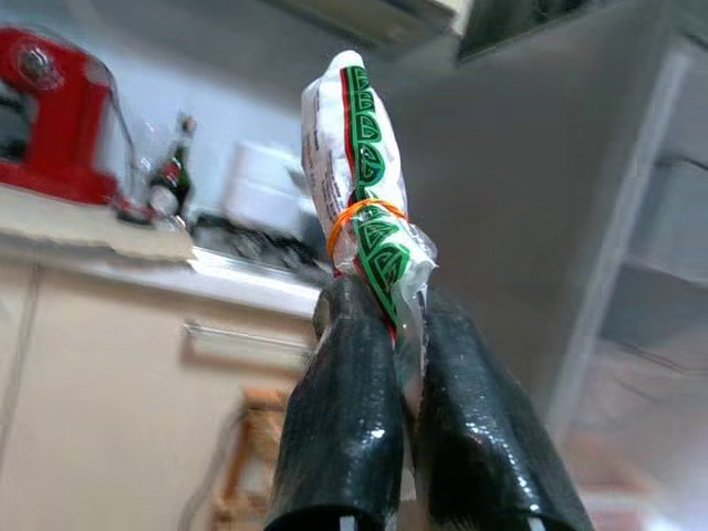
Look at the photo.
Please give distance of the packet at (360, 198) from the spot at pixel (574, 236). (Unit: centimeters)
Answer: 24.7 cm
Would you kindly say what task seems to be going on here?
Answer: The gripper seems to be holding up a packet tied with an orange band, perhaps to move it or put it away in the kitchen.
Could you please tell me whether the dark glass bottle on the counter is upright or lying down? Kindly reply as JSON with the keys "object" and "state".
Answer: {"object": "dark glass bottle", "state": "upright"}
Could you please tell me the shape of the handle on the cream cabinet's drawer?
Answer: It is a straight, horizontal bar.
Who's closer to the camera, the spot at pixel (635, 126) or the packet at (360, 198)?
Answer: The packet at (360, 198)
